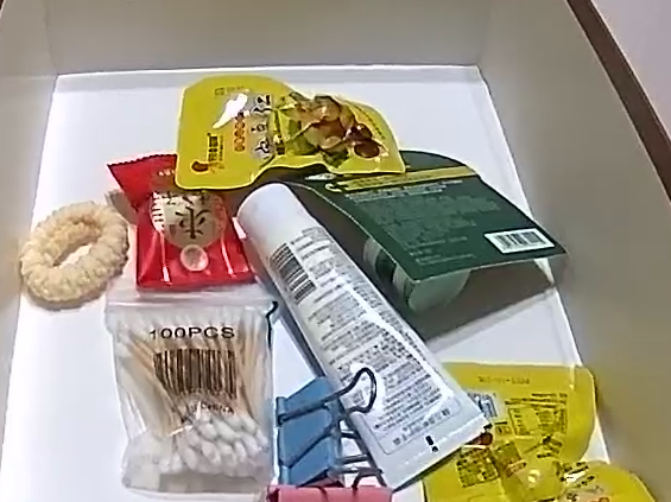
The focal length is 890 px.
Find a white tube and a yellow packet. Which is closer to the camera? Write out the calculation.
White tube: at (416, 420), depth: about 33.1 cm
Yellow packet: at (244, 126), depth: about 42.6 cm
Compare the depths: 33.1 < 42.6
Closer to the camera: white tube
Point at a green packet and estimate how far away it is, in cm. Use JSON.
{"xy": [436, 222], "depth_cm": 37.0}
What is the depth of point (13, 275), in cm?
36.8
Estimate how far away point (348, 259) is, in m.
0.368
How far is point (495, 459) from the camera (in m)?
0.321
